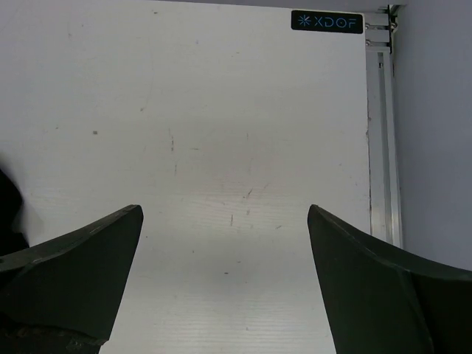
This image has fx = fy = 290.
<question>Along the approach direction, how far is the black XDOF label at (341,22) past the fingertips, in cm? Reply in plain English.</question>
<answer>The along-axis distance from the fingertips to the black XDOF label at (341,22) works out to 39.0 centimetres.</answer>
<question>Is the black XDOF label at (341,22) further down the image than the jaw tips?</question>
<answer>No.</answer>
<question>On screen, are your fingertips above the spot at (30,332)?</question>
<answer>Yes.</answer>
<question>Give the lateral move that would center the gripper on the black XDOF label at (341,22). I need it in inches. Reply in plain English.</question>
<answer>I need to move sideways to line up with the black XDOF label at (341,22), and the move is 6.6 inches to the right.</answer>
